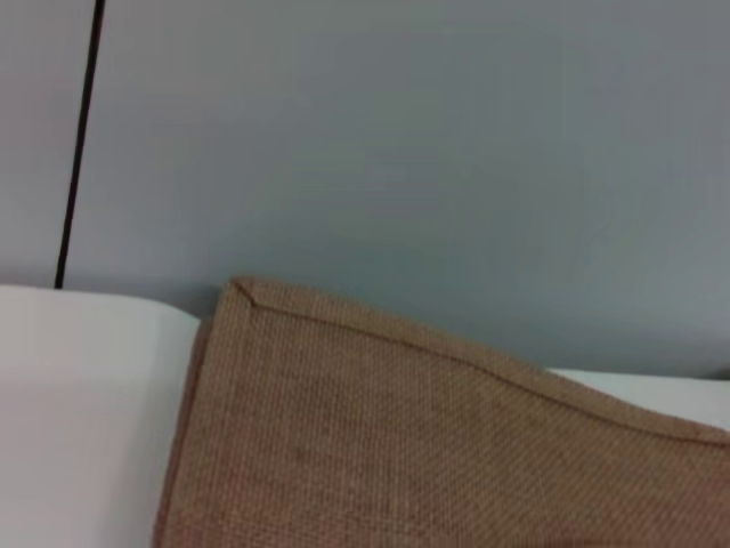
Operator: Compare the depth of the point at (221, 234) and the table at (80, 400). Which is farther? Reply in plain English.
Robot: Given the point at (221, 234) and the table at (80, 400), the farther one from the lens is the point at (221, 234).
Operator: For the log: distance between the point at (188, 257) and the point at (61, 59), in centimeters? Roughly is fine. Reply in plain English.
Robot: The 3D distance between the point at (188, 257) and the point at (61, 59) comes to 9 cm.
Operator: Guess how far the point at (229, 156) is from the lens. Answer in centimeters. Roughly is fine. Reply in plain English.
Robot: The camera is separated from the point at (229, 156) by 26 cm.
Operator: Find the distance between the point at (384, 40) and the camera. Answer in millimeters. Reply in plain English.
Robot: From the lens, the point at (384, 40) is about 238 mm away.
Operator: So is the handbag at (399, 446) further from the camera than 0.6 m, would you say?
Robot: nope
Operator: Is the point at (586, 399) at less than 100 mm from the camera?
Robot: nope
